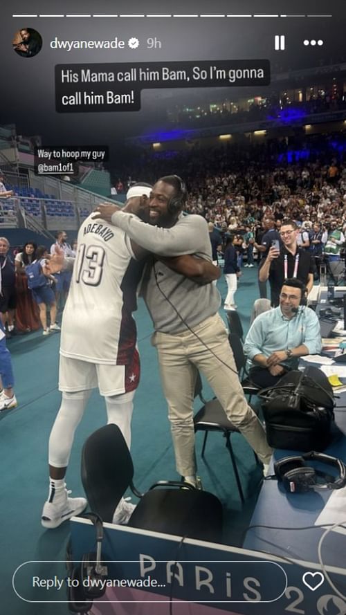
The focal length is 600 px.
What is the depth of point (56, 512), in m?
3.63
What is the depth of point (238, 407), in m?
3.67
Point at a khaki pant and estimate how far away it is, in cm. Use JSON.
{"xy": [217, 376], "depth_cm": 364.3}
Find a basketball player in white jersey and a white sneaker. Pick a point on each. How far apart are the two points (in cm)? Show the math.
Basketball player in white jersey: at (97, 349), depth ≈ 339.0 cm
White sneaker: at (61, 510), depth ≈ 363.1 cm
Difference in the image plane ≈ 102.8 cm
Depth difference = 363.1 - 339.0 = 24.1 cm
Total distance = √(difference in the image plane² + depth difference²) = √(102.8² + 24.1²) = 105.6 cm
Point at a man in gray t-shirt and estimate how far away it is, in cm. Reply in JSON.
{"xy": [186, 322], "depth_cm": 350.3}
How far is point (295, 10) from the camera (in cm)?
276.8
